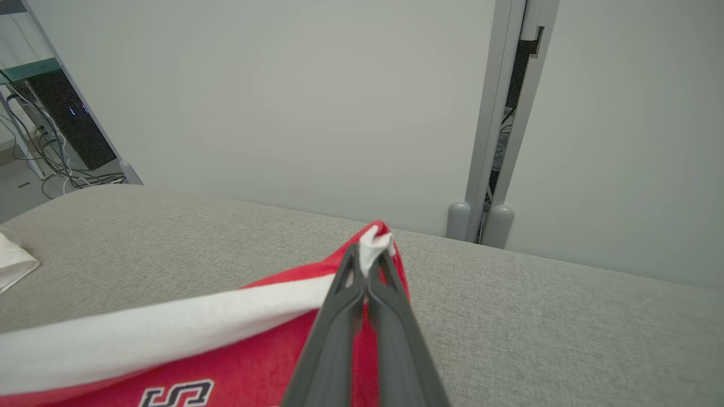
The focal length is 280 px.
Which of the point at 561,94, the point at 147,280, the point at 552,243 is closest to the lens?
the point at 147,280

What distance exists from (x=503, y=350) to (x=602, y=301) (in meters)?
0.09

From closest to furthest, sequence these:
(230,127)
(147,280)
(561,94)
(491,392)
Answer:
1. (491,392)
2. (147,280)
3. (561,94)
4. (230,127)

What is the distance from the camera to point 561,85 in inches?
13.94

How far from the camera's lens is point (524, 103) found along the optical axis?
385 mm

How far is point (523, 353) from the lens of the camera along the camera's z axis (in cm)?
16.3

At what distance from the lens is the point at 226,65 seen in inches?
19.94

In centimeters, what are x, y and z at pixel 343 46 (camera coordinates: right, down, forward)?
(-2.7, -27.1, 41.7)

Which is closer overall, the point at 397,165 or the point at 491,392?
the point at 491,392

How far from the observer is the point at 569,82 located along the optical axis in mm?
348

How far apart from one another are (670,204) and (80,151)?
1.92m

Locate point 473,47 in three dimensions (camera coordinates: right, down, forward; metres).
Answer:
(0.147, -0.235, 0.362)

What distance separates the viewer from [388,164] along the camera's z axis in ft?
1.68

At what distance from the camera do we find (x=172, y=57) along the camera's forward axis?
21.17 inches

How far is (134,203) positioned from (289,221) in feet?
0.76

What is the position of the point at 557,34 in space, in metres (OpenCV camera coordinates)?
(0.237, -0.231, 0.325)

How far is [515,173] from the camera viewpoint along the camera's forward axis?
1.473 ft

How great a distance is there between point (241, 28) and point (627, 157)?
0.62 meters

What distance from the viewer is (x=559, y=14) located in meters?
0.31

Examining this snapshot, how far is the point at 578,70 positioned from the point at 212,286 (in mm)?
473

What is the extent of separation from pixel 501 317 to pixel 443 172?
0.34 meters

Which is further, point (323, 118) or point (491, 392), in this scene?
point (323, 118)

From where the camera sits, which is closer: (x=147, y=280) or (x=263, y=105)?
(x=147, y=280)
